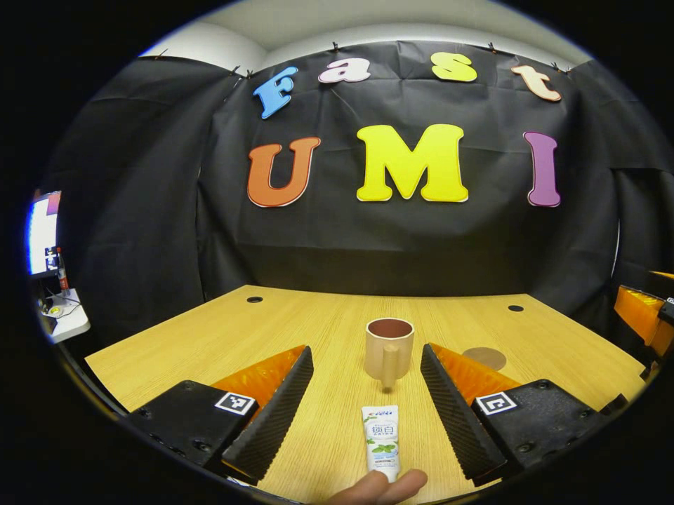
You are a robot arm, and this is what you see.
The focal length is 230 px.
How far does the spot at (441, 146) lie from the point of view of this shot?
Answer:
~55.8 centimetres
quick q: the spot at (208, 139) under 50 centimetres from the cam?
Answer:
No
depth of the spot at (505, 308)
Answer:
~47.1 centimetres
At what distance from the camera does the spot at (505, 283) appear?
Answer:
~55.8 centimetres
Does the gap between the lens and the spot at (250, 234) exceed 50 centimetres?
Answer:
Yes
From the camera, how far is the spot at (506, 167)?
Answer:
~48.4 centimetres
